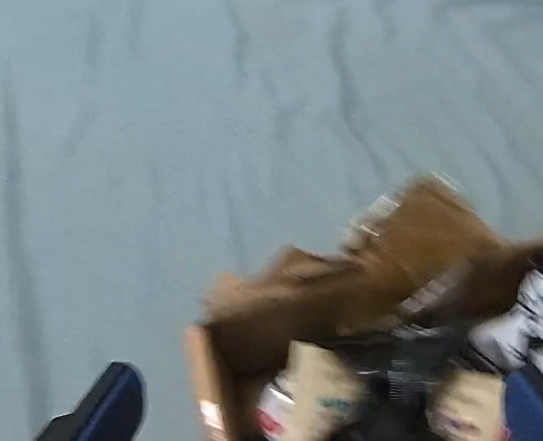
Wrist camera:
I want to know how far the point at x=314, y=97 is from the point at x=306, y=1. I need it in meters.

approximately 0.167 metres

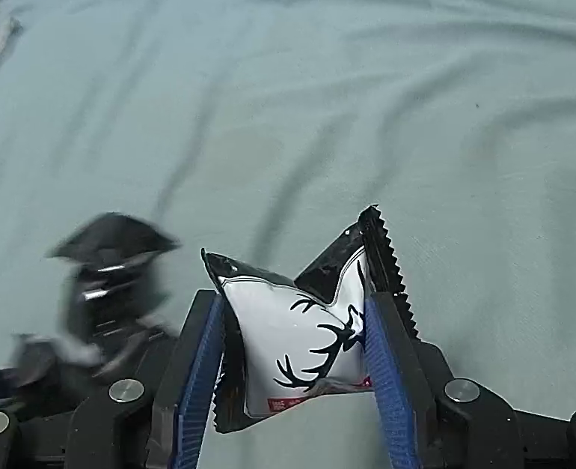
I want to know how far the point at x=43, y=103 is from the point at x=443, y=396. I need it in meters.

approximately 0.490 metres

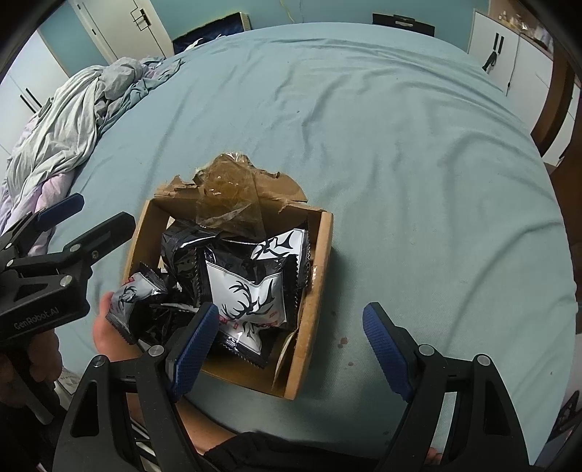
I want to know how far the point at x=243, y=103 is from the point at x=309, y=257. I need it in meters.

approximately 0.325 metres

